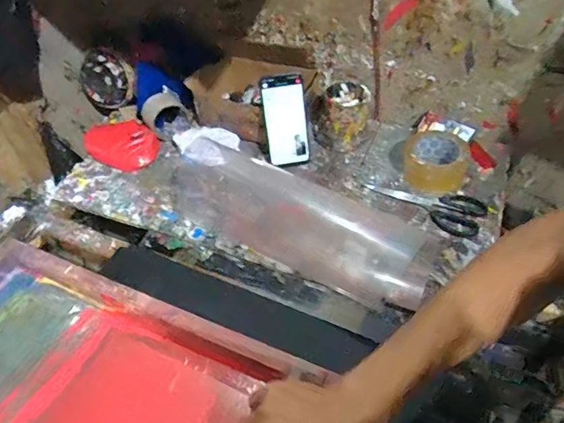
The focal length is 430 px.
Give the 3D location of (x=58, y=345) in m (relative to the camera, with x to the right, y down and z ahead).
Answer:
(-0.303, 0.182, 0.577)

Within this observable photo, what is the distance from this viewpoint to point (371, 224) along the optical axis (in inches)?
21.16

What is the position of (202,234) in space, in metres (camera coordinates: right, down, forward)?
(-0.130, 0.037, 0.695)

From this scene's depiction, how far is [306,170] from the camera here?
0.781m

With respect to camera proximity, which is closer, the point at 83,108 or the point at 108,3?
the point at 108,3

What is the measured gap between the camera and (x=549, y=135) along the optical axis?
76.4cm

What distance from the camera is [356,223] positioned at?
1.724ft

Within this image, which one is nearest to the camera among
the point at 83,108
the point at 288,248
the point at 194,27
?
the point at 288,248

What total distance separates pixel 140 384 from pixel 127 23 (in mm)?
731

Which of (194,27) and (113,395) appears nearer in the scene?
(113,395)

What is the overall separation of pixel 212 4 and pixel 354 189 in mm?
450

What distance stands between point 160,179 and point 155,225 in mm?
114

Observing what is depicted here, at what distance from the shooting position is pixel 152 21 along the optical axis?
0.882m

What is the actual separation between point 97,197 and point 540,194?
0.840 m

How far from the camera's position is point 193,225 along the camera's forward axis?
707mm

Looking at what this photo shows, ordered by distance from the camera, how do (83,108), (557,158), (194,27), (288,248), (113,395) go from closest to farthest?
(113,395) < (288,248) < (557,158) < (194,27) < (83,108)

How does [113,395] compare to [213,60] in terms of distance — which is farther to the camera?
[213,60]

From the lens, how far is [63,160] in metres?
0.916

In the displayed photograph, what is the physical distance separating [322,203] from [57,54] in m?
0.692

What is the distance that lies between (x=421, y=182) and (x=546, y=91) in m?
0.253

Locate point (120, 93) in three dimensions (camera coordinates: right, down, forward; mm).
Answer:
(-349, -256, 923)

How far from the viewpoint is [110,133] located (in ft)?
2.723

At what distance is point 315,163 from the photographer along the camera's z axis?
79.3cm
